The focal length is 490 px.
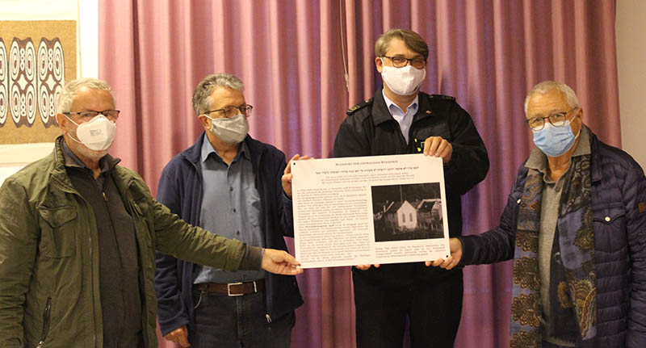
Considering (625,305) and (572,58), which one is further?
(572,58)

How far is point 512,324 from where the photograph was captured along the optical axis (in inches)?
94.2

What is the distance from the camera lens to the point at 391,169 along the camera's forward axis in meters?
2.36

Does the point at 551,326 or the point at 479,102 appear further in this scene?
the point at 479,102

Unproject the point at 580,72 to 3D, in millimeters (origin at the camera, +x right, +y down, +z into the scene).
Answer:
(1567, -620, 2992)

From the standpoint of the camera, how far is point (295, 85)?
123 inches

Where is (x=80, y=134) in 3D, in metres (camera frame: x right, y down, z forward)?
(-0.99, -0.16, 2.01)

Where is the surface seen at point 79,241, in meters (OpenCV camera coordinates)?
(-0.94, 0.26, 1.91)

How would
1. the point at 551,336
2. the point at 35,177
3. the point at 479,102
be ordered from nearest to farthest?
1. the point at 35,177
2. the point at 551,336
3. the point at 479,102

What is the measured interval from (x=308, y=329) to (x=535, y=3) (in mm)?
2481

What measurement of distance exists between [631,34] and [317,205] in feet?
7.71

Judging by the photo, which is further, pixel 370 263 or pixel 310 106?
pixel 310 106

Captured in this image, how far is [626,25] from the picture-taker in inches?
123

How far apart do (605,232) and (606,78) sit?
130cm

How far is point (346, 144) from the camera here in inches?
104

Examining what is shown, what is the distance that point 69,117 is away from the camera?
203 centimetres

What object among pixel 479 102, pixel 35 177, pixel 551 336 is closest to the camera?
pixel 35 177

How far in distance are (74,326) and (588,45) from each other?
3.11m

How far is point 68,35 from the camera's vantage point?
316cm

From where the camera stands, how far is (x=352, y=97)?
9.92ft

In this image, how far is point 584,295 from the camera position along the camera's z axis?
2.11 meters

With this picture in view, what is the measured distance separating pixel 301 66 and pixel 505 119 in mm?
1301

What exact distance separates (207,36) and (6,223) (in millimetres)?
1769
